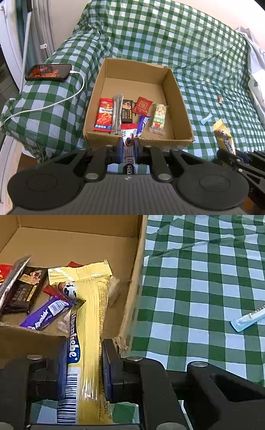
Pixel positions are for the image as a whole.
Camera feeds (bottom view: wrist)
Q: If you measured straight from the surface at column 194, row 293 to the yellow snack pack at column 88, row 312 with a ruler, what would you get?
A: 39.2 cm
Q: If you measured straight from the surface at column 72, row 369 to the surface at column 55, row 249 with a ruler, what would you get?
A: 46.0 cm
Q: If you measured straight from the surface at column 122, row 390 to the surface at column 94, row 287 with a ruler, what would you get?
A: 7.4 cm
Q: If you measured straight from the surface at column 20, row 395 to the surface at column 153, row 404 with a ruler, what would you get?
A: 3.5 cm
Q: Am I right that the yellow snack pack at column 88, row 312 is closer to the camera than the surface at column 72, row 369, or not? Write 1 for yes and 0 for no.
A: 0
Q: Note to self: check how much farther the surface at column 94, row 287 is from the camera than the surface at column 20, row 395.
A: 8.4 cm
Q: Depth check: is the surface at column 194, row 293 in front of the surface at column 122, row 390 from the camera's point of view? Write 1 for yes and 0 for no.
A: 0
